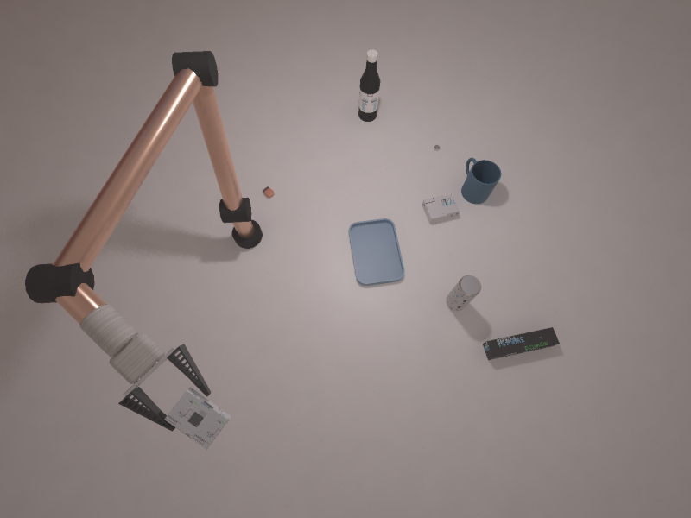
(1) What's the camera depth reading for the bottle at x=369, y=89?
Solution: 116.5 centimeters
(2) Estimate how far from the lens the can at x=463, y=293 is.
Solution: 92.1 centimeters
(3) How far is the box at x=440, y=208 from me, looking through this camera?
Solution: 112.9 centimeters
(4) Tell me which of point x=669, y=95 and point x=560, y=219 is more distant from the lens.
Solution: point x=669, y=95
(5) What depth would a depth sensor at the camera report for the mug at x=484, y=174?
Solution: 115.9 centimeters
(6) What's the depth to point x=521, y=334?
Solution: 98.0 centimeters
